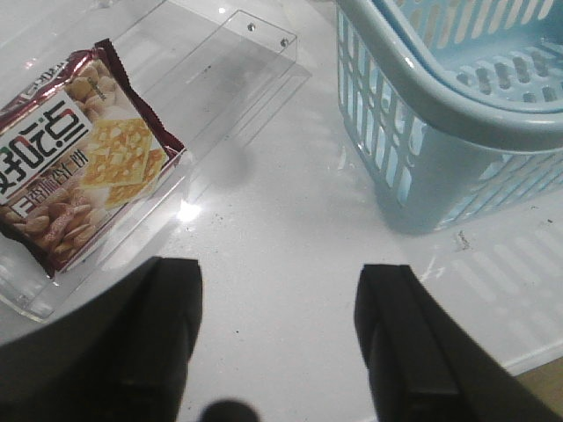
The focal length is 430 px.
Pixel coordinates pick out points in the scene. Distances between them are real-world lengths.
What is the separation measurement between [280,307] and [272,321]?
0.48 inches

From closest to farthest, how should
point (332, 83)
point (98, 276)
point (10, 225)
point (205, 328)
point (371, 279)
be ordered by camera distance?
point (371, 279) < point (10, 225) < point (205, 328) < point (98, 276) < point (332, 83)

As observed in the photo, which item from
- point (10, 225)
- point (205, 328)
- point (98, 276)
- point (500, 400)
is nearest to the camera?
point (500, 400)

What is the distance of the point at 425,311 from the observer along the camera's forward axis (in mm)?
93

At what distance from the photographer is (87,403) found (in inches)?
2.75

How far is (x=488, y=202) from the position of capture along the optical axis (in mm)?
332

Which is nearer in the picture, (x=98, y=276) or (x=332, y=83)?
(x=98, y=276)

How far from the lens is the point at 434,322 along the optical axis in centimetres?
8.9

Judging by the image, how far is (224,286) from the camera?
0.347 meters

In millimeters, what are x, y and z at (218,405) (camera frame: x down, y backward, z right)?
(150, -303, -44)

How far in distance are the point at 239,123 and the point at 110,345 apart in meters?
0.368

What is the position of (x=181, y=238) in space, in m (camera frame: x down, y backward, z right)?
(0.040, -0.370, -0.086)

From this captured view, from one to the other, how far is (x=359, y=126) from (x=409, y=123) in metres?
0.115

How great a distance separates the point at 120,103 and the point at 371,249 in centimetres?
23.0

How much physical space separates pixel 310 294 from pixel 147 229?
0.497 ft

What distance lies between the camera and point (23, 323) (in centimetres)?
34.1

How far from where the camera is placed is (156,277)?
0.105 meters

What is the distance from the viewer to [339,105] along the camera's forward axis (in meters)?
0.414

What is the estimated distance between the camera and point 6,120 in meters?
0.278

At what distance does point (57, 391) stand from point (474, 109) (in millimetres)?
187

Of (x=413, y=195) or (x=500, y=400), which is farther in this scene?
(x=413, y=195)

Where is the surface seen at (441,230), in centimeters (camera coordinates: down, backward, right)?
(3.3, -36.3, 13.3)

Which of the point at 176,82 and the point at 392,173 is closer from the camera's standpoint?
the point at 392,173
